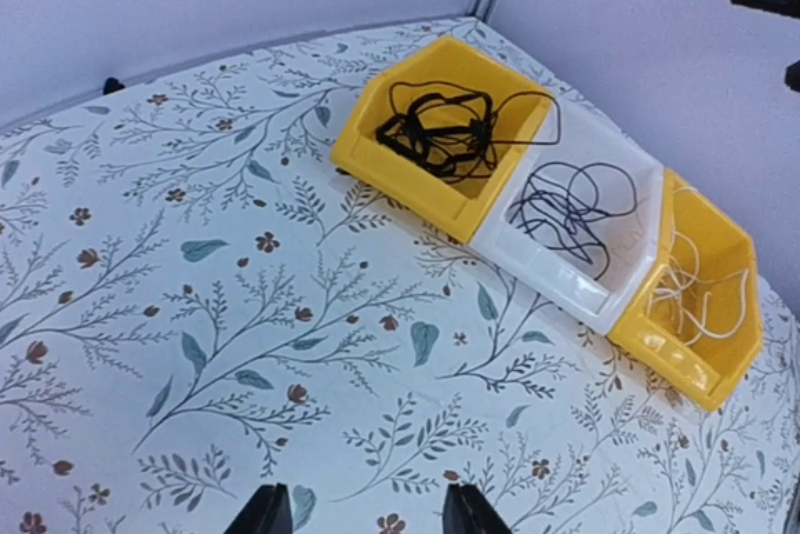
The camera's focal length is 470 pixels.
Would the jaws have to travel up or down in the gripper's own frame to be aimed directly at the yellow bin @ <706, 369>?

down

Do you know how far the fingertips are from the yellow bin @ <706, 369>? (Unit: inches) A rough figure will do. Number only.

13

